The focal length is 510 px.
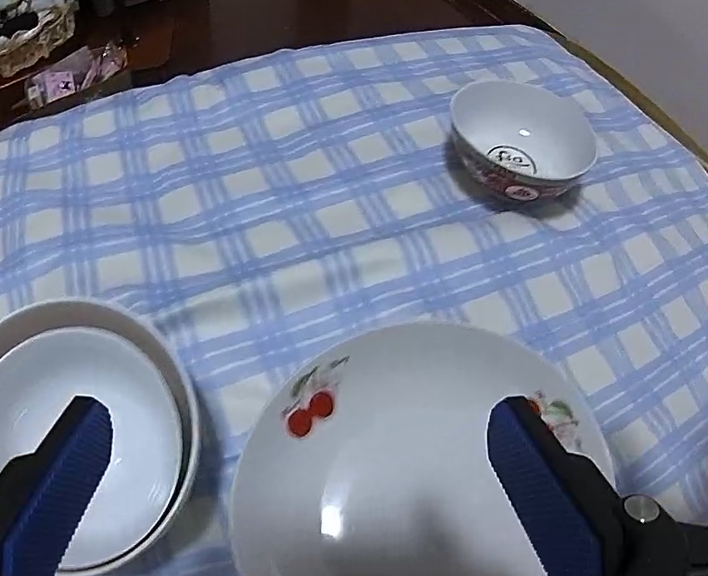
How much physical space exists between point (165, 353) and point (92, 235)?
135mm

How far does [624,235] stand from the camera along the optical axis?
13.89 inches

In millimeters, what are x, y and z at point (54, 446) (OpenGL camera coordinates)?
(-54, -30, -79)

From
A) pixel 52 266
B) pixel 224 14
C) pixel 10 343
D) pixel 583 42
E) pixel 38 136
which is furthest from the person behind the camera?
pixel 224 14

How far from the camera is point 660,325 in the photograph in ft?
1.038

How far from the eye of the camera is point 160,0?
4.372ft

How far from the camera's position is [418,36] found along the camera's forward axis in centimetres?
49.2

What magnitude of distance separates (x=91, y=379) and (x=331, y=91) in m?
0.308

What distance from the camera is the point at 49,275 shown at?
0.286m

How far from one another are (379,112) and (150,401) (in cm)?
29.1

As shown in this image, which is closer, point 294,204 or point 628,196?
point 294,204

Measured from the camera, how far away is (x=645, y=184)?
1.291ft

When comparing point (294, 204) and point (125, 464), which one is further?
point (294, 204)

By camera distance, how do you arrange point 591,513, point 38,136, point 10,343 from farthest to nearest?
point 38,136, point 10,343, point 591,513

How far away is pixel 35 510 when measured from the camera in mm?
65

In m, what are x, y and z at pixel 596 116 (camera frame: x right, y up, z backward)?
(0.244, 0.165, -0.447)

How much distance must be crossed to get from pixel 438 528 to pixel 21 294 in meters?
0.287

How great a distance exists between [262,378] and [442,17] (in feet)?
5.142

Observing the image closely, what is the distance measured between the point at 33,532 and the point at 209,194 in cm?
30.8

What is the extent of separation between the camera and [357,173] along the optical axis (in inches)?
14.55

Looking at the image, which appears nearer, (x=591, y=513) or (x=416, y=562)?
(x=591, y=513)

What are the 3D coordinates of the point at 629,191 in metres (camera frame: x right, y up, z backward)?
(0.234, 0.077, -0.384)

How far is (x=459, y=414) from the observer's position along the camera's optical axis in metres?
0.263
